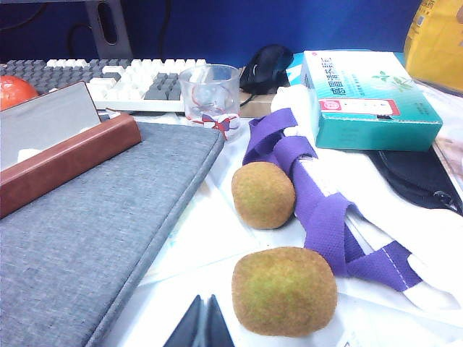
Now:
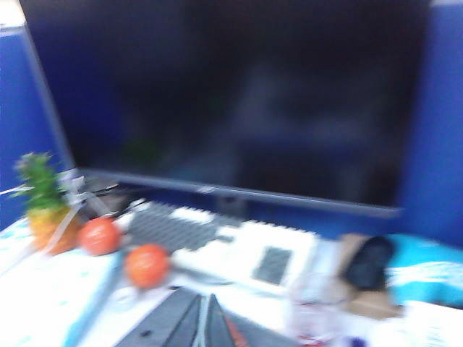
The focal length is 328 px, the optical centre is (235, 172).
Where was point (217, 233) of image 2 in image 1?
[99, 72]
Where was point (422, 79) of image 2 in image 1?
out of view
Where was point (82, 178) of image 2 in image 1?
out of view
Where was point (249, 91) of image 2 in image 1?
out of view
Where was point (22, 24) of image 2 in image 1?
out of view
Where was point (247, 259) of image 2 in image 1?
[138, 88]
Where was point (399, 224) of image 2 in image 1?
[291, 39]
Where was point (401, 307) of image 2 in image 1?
hidden
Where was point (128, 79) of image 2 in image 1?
out of view
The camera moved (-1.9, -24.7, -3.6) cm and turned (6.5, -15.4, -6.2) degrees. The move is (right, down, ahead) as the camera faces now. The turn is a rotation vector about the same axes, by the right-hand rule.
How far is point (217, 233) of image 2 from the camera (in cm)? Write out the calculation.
Match in image 1: (99, 72)
Lens distortion: small
With the camera's turn undone = (99, 72) rotated by (-6.5, 15.4, 6.2) degrees = (205, 108)
Shift in y = 108 - 233 = -125 px
Pixels from centre = 108 - 172 = -64 px
Depth = (focal length * move down - pixels from centre * move ahead) / shift = (328 * (-24.7) - (-64) * (-3.6)) / (-125) = (-8101.6 - 230.4) / (-125) = -8332 / (-125) = 66.7 cm
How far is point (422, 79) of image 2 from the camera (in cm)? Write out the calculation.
Match in image 1: out of view, so can't triangulate
Depth ~ 37.0 cm
